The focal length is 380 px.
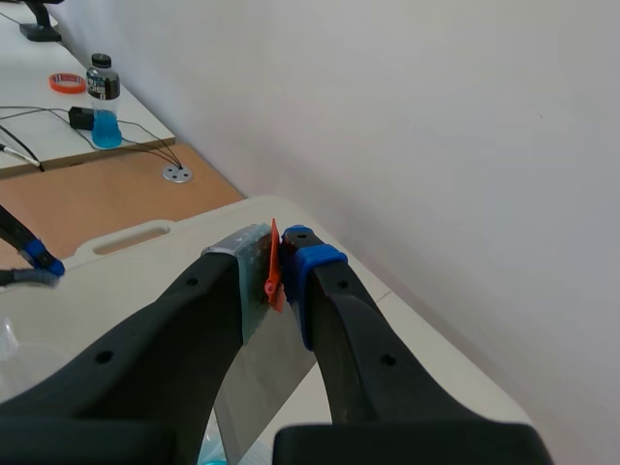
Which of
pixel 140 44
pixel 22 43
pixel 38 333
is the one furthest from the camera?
pixel 22 43

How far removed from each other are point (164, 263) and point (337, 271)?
450 millimetres

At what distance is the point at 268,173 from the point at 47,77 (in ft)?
2.510

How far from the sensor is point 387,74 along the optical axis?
2.029 ft

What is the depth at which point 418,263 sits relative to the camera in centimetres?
70.7

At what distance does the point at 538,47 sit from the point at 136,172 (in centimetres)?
86.1

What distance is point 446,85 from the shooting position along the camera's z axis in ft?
1.849

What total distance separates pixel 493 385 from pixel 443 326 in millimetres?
206

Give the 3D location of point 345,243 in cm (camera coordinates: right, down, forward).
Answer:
(6.3, 2.8, 81.3)

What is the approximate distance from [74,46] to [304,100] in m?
1.134

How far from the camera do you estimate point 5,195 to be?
768 millimetres

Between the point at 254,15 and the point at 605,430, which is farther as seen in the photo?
the point at 254,15

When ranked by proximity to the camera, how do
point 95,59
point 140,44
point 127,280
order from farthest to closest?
point 140,44 > point 95,59 > point 127,280

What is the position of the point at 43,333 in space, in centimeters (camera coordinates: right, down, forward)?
(-28.5, 10.8, 39.0)

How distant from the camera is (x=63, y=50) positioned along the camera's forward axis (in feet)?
4.051

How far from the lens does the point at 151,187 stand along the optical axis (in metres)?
0.909

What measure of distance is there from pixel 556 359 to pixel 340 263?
0.648 metres

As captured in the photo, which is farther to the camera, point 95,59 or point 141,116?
point 141,116

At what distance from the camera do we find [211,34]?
864mm

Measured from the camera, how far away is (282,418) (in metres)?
0.399

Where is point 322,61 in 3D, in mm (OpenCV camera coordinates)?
(11, -310, 692)

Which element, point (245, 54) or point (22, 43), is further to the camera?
point (22, 43)

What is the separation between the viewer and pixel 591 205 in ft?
1.623
